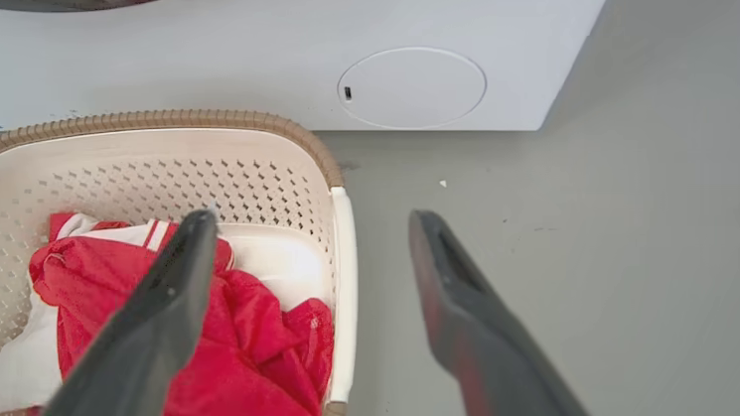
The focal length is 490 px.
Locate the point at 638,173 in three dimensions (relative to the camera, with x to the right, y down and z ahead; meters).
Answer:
(0.228, -0.031, 0.455)

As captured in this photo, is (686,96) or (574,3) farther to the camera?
(686,96)

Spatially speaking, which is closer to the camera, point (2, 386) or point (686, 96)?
point (2, 386)

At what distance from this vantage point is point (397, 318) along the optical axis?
1.363 feet

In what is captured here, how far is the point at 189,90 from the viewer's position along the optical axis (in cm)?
40.7

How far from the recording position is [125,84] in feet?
1.318

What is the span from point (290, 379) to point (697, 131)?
0.412 metres

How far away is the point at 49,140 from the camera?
0.342 m

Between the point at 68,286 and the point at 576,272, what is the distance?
1.307 feet

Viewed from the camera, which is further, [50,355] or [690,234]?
[690,234]

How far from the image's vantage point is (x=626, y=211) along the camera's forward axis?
1.450 ft

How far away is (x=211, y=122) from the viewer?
331 mm

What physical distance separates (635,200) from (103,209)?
46.2 cm

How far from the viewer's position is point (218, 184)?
1.271 ft

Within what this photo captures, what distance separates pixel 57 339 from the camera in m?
0.339

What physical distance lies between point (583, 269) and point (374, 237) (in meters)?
0.170

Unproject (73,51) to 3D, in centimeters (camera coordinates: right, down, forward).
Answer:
(-23.9, -12.7, 36.2)

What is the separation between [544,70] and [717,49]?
24.2 centimetres

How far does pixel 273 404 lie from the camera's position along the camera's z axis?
0.349 m

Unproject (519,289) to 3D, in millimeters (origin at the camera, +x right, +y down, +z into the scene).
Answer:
(119, 66, 419)

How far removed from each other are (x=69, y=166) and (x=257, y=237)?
168mm
